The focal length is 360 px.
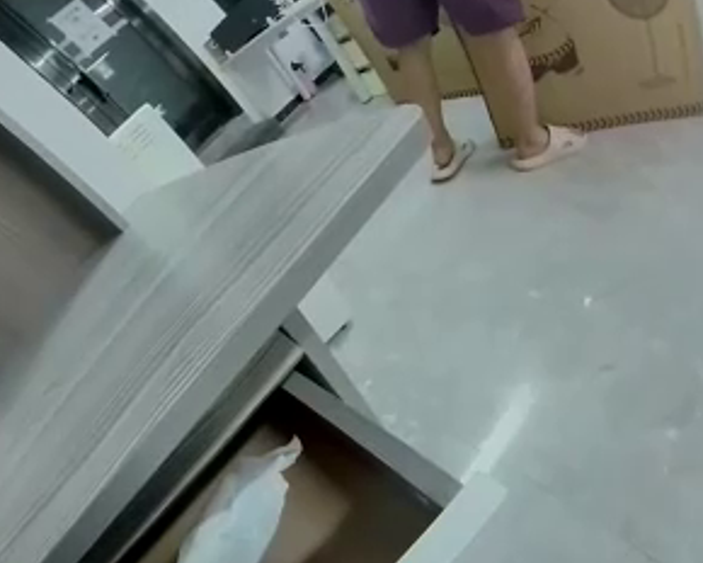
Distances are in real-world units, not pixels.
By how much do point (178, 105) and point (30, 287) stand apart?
3.032 metres

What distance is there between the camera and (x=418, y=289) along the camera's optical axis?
112.2cm

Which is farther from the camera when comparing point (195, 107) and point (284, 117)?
point (284, 117)

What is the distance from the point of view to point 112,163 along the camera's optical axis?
0.441 meters

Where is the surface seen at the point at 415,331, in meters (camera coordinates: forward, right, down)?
(1.017, 0.171, 0.126)

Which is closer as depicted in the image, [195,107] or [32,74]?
[32,74]

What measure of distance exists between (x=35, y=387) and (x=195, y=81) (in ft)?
11.190

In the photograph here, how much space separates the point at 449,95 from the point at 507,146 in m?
0.649

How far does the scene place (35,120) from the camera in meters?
0.357

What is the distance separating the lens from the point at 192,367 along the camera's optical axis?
0.101m

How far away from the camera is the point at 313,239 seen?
0.396ft

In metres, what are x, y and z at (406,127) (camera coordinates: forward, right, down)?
(0.148, 0.022, -0.057)

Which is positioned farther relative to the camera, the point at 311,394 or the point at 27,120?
the point at 27,120

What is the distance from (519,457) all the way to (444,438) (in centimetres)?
15.7

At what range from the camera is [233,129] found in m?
3.102

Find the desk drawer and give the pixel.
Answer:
(335, 510)

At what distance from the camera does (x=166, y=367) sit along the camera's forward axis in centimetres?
10.9

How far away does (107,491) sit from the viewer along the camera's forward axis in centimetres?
7.9
